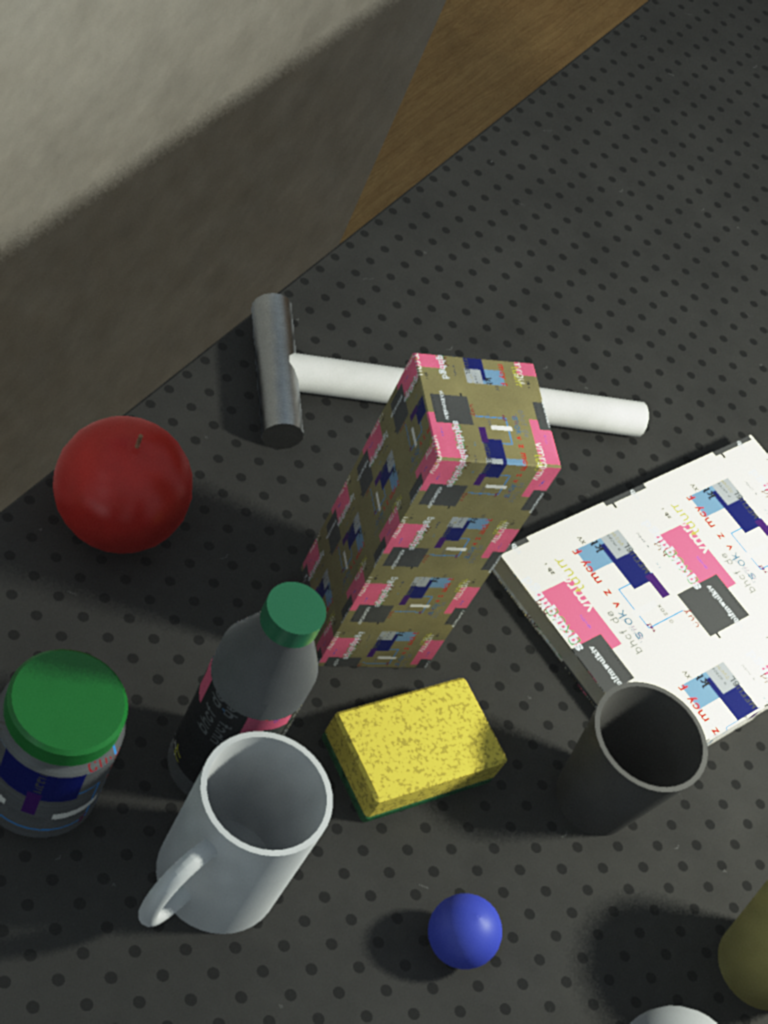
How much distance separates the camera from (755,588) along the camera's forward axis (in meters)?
1.154

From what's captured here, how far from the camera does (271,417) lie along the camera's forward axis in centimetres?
109.5

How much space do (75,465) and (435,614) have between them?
22.1 centimetres

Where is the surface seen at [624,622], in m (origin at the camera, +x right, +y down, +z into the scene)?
(0.152, 0.070, 1.100)

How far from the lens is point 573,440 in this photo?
3.947ft

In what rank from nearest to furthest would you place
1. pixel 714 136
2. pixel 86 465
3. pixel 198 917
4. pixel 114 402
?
1. pixel 198 917
2. pixel 86 465
3. pixel 714 136
4. pixel 114 402

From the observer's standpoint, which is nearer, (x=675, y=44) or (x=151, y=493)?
(x=151, y=493)

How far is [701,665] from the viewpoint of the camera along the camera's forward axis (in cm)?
110.0

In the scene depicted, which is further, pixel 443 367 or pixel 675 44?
pixel 675 44

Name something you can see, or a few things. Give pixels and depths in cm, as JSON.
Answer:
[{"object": "cup", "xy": [640, 748], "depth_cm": 102.5}, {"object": "box", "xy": [429, 509], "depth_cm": 90.5}]

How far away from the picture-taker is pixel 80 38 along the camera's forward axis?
1254mm

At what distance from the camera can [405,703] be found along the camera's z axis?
0.996m

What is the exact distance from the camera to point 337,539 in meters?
1.002

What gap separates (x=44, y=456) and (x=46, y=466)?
28mm

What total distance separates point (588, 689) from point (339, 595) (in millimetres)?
184

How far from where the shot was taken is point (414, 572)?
955mm

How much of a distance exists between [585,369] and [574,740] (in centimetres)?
31.1

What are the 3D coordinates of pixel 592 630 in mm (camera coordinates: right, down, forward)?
(131, 74, 1087)
